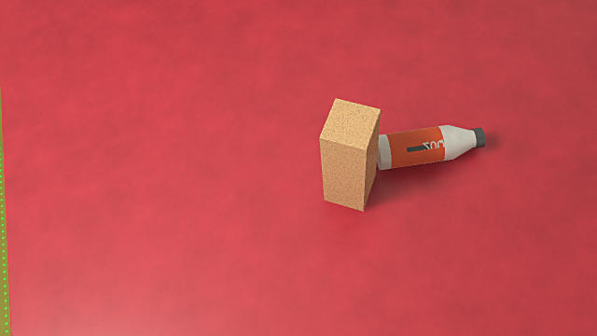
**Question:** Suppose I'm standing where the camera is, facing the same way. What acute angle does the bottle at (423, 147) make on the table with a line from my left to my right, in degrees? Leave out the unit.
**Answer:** 7

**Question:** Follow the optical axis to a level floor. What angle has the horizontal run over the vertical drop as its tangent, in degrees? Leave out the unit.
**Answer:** 31

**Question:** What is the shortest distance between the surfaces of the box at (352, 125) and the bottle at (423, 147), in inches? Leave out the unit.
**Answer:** 0.3

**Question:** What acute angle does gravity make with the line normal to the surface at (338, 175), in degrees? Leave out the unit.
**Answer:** 90

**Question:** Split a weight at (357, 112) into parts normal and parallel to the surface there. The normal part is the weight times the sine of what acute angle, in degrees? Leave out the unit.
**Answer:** 90

